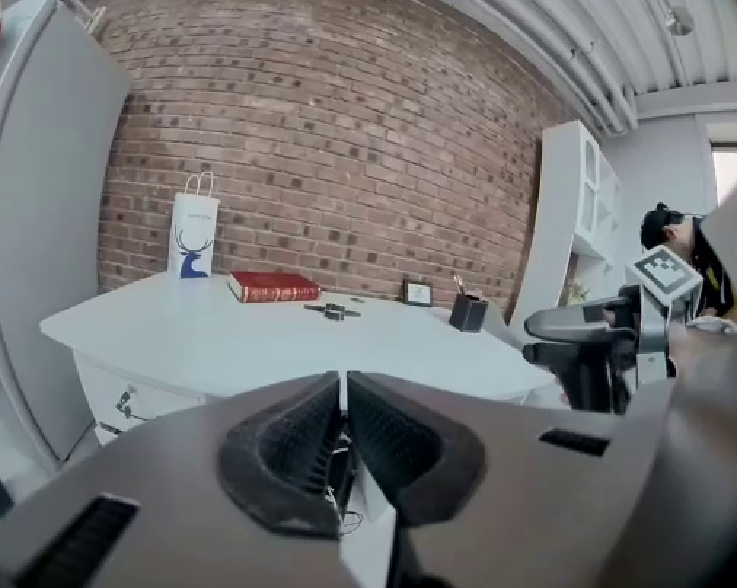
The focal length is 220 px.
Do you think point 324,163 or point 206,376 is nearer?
point 206,376

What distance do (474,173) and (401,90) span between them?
516mm

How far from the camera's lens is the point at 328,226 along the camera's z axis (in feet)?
2.642

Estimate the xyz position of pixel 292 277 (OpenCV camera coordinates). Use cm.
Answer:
(-26.7, -5.6, 73.7)

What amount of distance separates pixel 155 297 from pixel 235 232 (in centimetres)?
39.1

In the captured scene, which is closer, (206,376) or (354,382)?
(354,382)

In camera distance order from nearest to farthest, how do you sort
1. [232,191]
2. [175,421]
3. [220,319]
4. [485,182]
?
[175,421]
[220,319]
[232,191]
[485,182]

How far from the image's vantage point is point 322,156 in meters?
0.718

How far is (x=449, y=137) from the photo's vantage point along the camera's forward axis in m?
0.852

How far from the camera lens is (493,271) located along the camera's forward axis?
1146mm

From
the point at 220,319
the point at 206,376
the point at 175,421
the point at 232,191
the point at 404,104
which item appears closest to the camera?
the point at 175,421

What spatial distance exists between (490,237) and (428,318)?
604 mm

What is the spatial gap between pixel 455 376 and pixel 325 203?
2.306 ft

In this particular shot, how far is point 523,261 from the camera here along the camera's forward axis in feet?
3.987

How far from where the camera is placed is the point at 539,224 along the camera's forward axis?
106.5 centimetres

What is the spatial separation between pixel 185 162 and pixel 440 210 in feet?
3.534

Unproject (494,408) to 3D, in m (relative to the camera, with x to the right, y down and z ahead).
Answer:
(0.046, 0.042, 0.073)

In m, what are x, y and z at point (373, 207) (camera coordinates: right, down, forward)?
(0.026, -0.346, 0.839)

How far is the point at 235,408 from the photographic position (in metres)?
0.068

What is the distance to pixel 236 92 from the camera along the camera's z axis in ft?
1.739

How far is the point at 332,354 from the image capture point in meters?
0.440

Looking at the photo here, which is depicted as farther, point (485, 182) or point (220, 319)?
point (485, 182)

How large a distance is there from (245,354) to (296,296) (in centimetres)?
31.6
